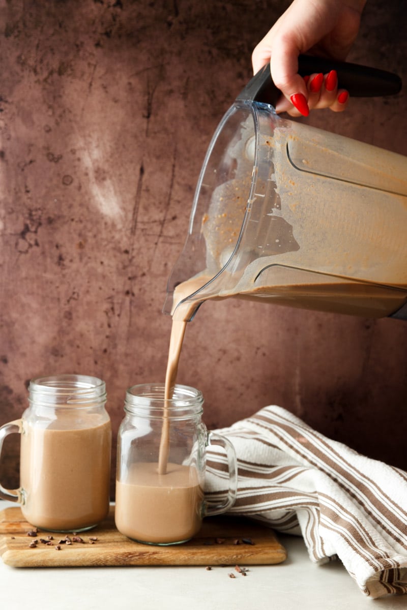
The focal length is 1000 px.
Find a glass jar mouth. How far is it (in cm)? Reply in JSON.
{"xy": [159, 402], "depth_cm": 85.9}
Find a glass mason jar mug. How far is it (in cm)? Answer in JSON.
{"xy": [166, 465], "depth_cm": 85.8}
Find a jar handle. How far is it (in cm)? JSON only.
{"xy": [231, 475], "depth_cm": 86.8}
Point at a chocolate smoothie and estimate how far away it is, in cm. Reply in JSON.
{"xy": [66, 473], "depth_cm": 85.6}
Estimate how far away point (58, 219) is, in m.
0.953
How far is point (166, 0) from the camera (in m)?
0.945
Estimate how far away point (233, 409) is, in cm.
99.0
